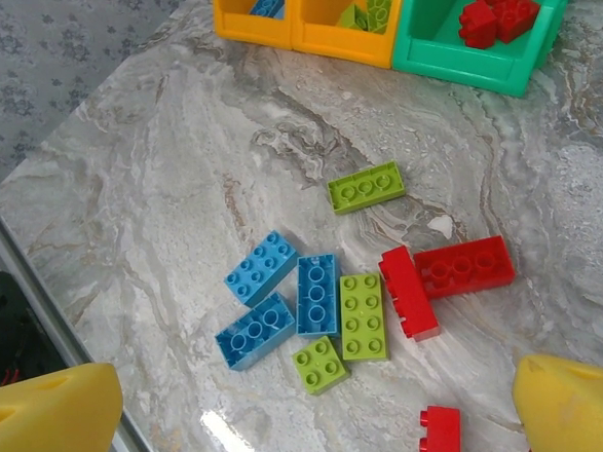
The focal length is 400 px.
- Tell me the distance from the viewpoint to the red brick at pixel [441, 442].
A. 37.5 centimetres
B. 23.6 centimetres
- B
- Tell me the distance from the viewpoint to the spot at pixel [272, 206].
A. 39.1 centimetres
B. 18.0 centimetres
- A
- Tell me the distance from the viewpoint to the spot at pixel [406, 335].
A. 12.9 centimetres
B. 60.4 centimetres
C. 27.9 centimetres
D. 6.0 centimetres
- C
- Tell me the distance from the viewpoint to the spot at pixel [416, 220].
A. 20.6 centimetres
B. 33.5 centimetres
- B
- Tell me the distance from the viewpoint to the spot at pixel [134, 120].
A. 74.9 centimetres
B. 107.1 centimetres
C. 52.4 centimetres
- C
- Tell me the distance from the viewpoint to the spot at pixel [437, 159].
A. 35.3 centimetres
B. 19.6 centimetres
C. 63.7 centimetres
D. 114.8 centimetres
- A
